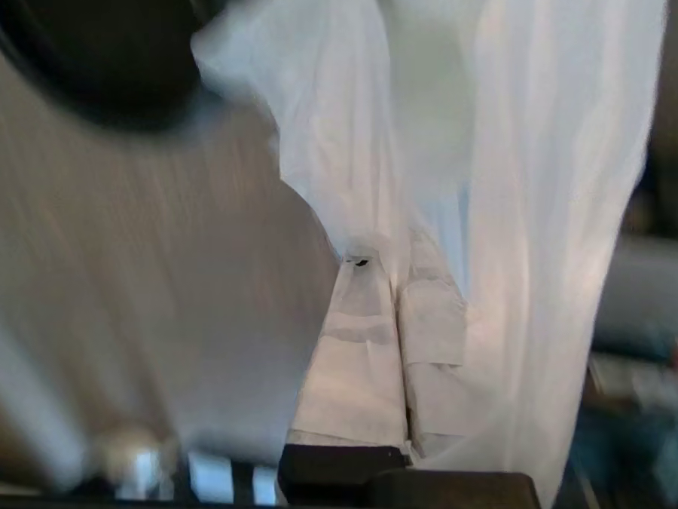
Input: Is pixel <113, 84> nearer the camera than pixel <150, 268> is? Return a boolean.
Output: True
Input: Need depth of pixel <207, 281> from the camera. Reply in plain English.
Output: Pixel <207, 281> sits 79.9 cm from the camera.
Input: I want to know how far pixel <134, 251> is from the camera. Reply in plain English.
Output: The estimated depth of pixel <134, 251> from the camera is 82.9 cm.
